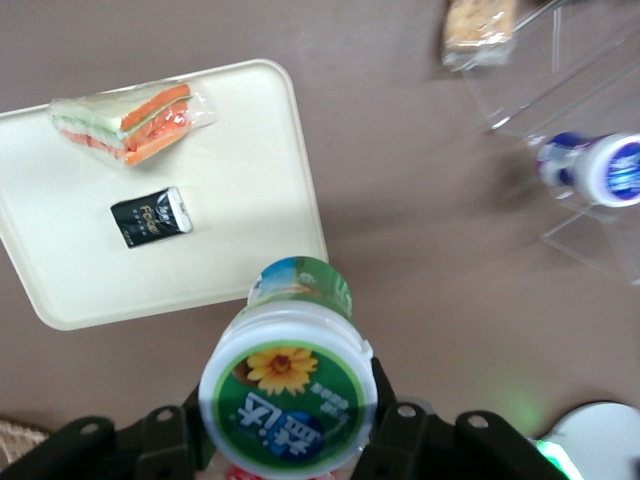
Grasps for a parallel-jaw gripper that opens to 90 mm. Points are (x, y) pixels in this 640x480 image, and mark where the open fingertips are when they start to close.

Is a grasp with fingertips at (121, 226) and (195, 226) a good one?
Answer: Yes

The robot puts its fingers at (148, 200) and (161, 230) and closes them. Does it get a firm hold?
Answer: No

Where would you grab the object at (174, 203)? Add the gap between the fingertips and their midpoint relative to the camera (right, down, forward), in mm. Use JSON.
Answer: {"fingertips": [[142, 185], [166, 244]], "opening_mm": 75, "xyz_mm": [-202, -30, 458]}

